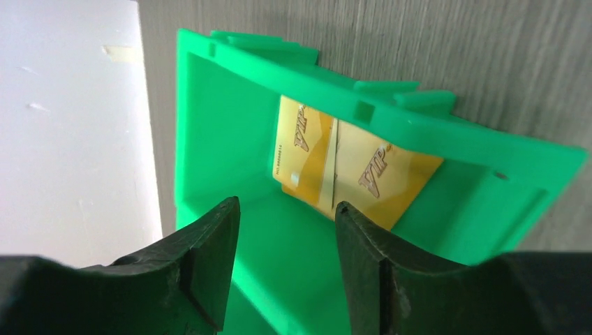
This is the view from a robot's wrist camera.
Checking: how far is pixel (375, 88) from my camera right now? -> Along the camera's viewing axis, pixel (375, 88) is 11.3 cm out.
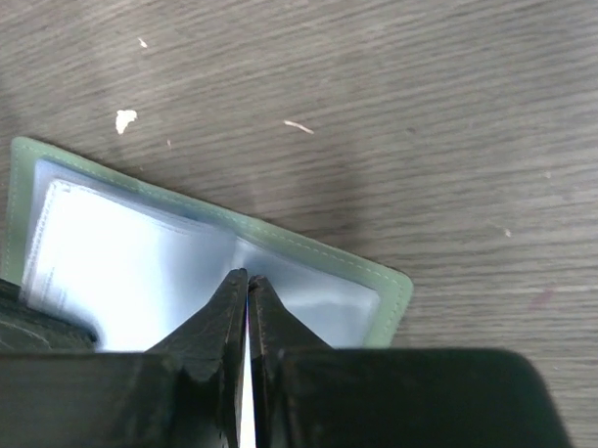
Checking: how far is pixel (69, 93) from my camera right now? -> Along the camera's viewing axis, pixel (69, 93) is 15.2 cm out.
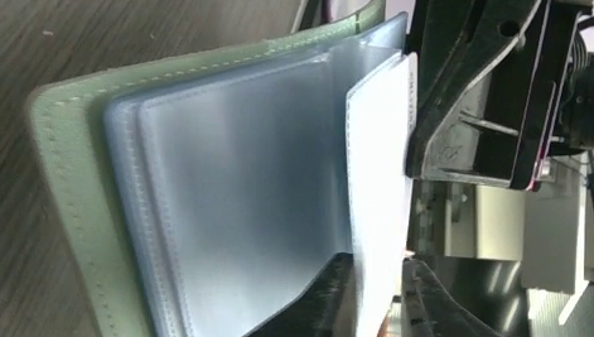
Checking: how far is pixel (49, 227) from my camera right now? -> Along the camera's viewing axis, pixel (49, 227) is 15.8 cm out.
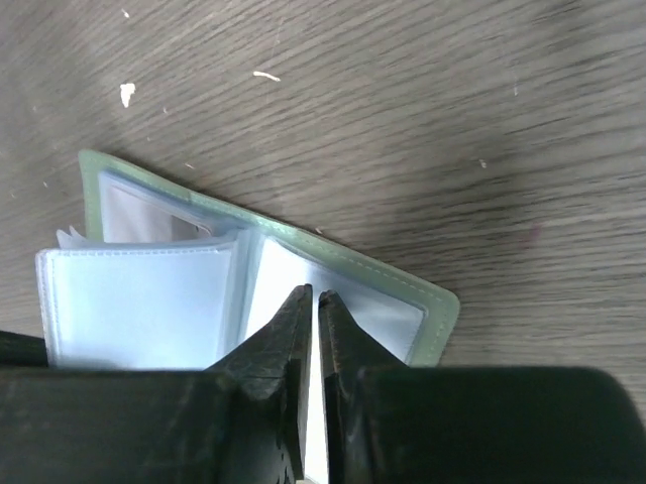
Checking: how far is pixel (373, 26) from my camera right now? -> Along the camera's viewing axis, pixel (373, 26) is 11.5 cm out.
